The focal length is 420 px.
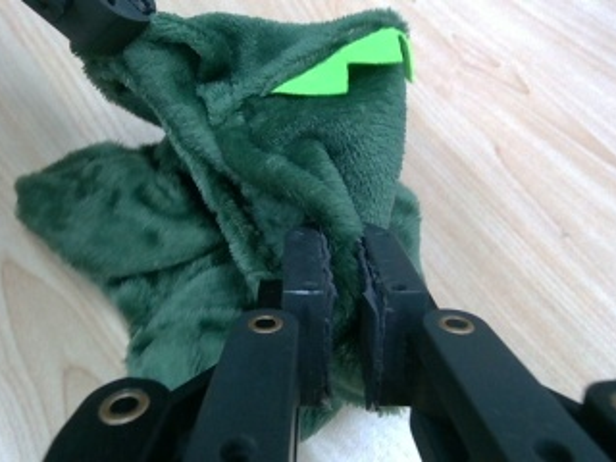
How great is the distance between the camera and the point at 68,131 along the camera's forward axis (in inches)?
8.20

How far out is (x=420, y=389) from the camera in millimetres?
69

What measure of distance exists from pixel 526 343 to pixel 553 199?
0.081 meters

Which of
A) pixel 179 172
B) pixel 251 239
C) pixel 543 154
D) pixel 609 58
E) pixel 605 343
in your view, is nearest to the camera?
pixel 251 239

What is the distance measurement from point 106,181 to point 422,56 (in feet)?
0.649

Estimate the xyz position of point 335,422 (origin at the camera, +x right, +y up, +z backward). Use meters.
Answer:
(0.010, -0.073, -0.158)

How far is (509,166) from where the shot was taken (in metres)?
0.224

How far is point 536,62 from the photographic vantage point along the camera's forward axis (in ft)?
0.869

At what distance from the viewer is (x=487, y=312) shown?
18.5 cm

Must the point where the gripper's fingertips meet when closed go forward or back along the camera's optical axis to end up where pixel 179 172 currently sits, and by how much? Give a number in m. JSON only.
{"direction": "forward", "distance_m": 0.051}

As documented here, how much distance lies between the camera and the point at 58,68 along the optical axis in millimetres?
227

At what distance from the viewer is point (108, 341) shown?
164 mm

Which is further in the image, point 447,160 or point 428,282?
point 447,160

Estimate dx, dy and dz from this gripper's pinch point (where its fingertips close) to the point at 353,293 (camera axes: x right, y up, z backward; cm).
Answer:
(0.2, -0.6, 2.6)

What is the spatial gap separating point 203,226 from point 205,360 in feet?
0.178

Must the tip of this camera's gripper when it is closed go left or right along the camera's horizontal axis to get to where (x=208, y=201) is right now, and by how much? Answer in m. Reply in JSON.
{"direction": "left", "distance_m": 0.034}

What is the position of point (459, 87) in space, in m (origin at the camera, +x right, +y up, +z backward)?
(0.089, 0.085, -0.247)

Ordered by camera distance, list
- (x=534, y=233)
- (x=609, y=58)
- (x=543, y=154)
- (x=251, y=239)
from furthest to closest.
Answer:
(x=609, y=58), (x=543, y=154), (x=534, y=233), (x=251, y=239)

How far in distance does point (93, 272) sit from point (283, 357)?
0.116 meters

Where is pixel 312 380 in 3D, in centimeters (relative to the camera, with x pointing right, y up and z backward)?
(0.1, -2.6, -7.3)

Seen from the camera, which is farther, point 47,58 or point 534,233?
point 47,58

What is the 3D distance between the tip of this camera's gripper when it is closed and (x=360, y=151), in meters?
0.031

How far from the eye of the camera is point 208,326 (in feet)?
0.429

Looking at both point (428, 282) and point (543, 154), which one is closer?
point (428, 282)

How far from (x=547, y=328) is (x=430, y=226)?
0.067 meters

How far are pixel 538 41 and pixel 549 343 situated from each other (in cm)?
20.2

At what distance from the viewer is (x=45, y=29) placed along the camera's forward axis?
0.241 metres
